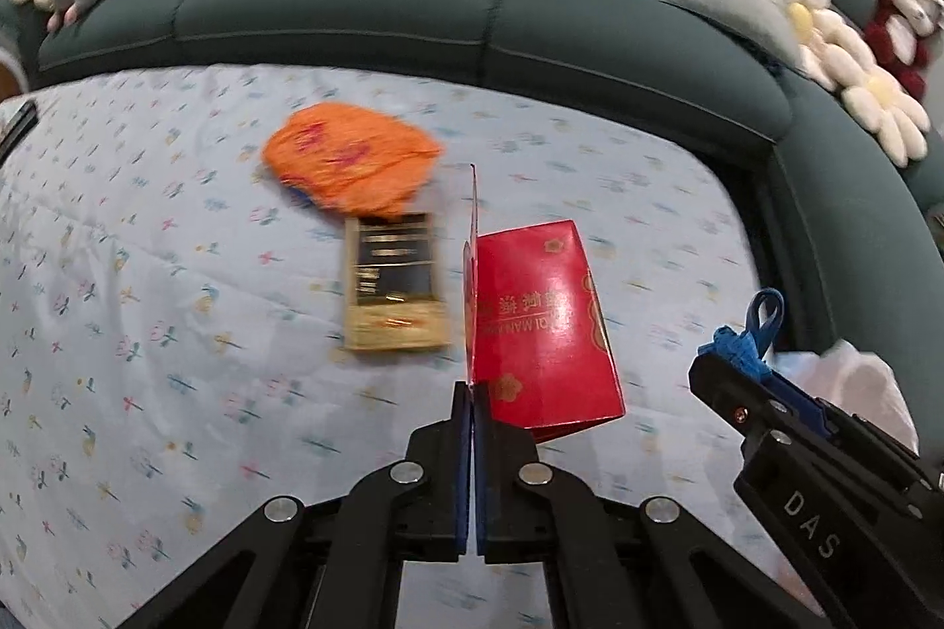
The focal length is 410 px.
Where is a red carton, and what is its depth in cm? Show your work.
Pixel: (538, 342)
Opposite edges: (472, 348), (602, 316)
Span in pixels = sqrt((602 - 472)^2 + (348 - 316)^2) = 134 px
Actual span ≈ 5.1 cm
Distance = focal length * actual span / span in pixels = 410 * 5.1 / 134 = 15.6 cm
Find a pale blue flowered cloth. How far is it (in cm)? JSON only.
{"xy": [149, 372], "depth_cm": 19.5}
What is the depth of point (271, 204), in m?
0.267
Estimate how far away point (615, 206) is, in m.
0.315
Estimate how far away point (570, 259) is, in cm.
16.6
